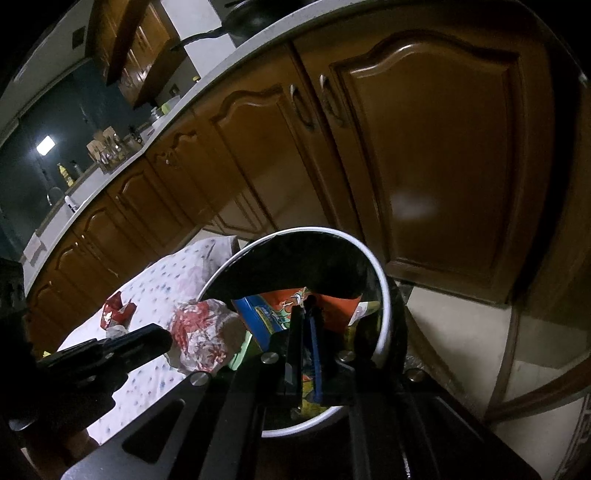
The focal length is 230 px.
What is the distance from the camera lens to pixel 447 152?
30.7cm

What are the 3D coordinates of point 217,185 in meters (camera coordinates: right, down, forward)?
(-0.353, -0.295, 0.897)

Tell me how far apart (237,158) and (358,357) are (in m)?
0.725

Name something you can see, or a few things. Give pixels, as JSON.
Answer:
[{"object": "faucet", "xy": [70, 202]}, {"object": "lit rectangular lamp", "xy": [45, 144]}, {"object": "yellow bottle", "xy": [63, 172]}]

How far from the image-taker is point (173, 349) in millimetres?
130

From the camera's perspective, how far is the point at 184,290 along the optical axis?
0.298 metres

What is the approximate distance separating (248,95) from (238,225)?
27.99 inches

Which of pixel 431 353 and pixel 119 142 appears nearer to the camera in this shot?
pixel 431 353

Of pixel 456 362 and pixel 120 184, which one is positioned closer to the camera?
pixel 456 362

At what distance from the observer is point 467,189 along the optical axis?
0.330 m

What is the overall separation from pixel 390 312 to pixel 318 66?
0.424 meters

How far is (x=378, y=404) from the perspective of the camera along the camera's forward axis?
0.182 ft

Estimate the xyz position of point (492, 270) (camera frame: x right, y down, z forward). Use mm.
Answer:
(473, 39, 407)

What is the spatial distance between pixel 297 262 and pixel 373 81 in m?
0.329

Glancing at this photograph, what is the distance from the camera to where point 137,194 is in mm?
1186

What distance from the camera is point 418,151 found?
1.128 ft

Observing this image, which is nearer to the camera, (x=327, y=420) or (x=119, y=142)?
(x=327, y=420)

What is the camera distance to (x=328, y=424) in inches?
4.58
